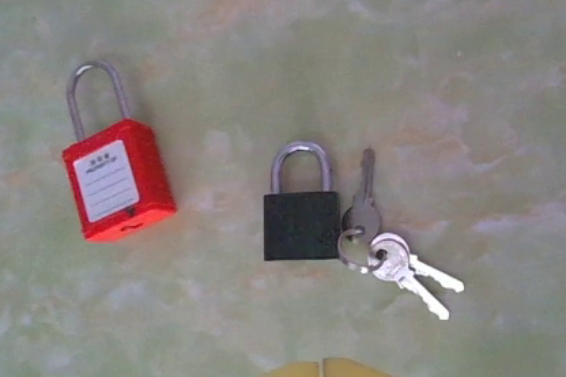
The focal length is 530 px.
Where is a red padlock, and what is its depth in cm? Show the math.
Pixel: (114, 168)
Edges: (64, 163), (154, 135)
Size in the image = √((154 - 64)² + (163 - 135)²) = 94 px
Actual size ≈ 4.3 cm
Distance from the camera = focal length × actual size / size in the image = 530 × 4.3 / 94 = 24.2 cm
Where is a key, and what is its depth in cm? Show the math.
Pixel: (363, 218)
Edges: (361, 157), (361, 238)
Size in the image = 238 - 157 = 81 px
Actual size ≈ 3.4 cm
Distance from the camera = focal length × actual size / size in the image = 530 × 3.4 / 81 = 22.2 cm
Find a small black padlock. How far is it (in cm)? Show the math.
Pixel: (302, 219)
Edges: (264, 201), (339, 201)
Size in the image = 339 - 264 = 75 px
Actual size ≈ 3.2 cm
Distance from the camera = focal length × actual size / size in the image = 530 × 3.2 / 75 = 22.6 cm
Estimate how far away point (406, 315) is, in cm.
21.3
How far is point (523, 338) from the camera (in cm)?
20.1
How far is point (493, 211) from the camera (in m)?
0.209
